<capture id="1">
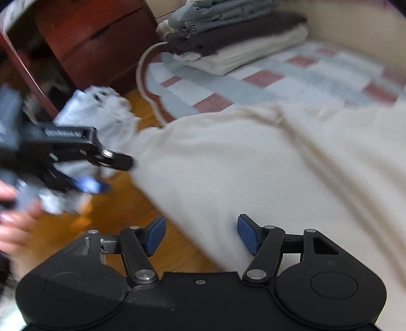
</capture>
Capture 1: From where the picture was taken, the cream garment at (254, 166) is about 195 mm away.
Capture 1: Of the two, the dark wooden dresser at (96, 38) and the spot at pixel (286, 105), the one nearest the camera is the spot at pixel (286, 105).
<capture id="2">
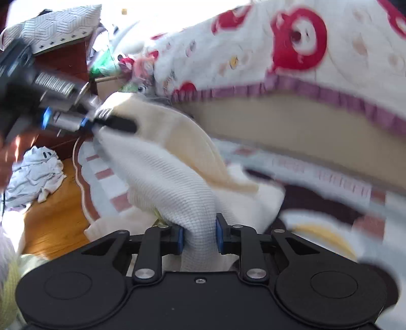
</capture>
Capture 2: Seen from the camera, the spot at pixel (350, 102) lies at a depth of 326 mm.
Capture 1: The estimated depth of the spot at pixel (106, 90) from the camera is 435 mm.
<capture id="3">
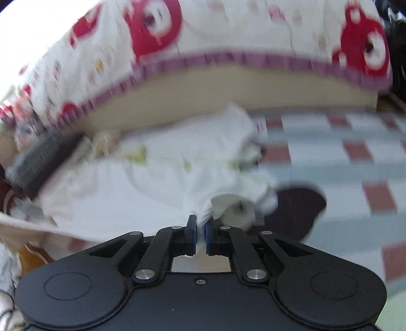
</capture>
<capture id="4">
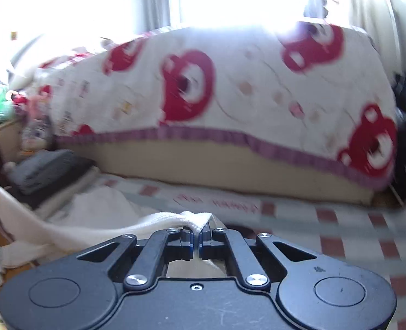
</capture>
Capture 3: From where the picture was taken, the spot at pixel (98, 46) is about 469 mm away.
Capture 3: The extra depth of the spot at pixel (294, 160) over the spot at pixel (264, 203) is 52 mm.
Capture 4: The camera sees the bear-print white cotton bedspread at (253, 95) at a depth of 532 mm.
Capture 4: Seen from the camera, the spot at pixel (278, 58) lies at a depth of 474 mm.
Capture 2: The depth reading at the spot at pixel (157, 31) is 1172 mm.
